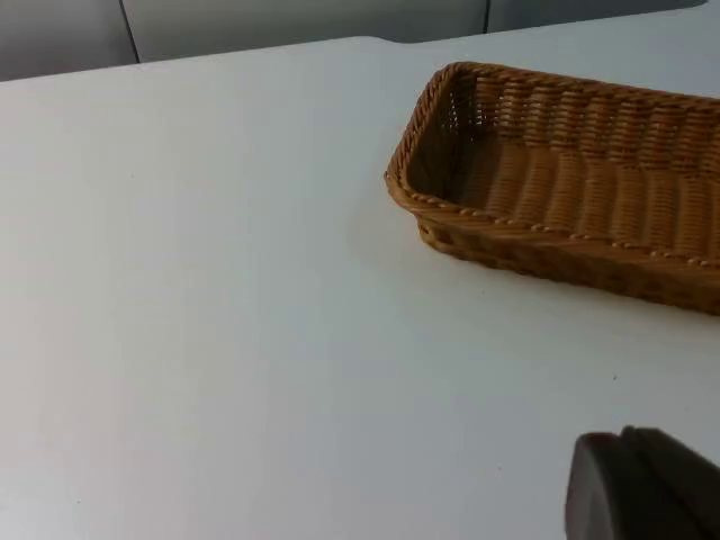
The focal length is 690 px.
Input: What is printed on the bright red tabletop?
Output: The tabletop is white, with no visible print.
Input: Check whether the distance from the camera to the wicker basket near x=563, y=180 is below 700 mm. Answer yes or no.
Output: Yes.
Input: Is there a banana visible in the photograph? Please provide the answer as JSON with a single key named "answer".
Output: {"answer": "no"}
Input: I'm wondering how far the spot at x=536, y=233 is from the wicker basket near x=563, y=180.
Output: The actual distance between the wicker basket near x=563, y=180 and the spot at x=536, y=233 is close to 140 mm.
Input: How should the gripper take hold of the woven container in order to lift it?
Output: Grasp the rim gently and keep it level.
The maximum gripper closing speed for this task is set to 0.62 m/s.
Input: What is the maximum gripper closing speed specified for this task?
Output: The maximum gripper closing speed is 0.62 m/s.
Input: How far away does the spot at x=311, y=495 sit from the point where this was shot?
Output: From the viewpoint of this photo, the spot at x=311, y=495 is 415 mm away.
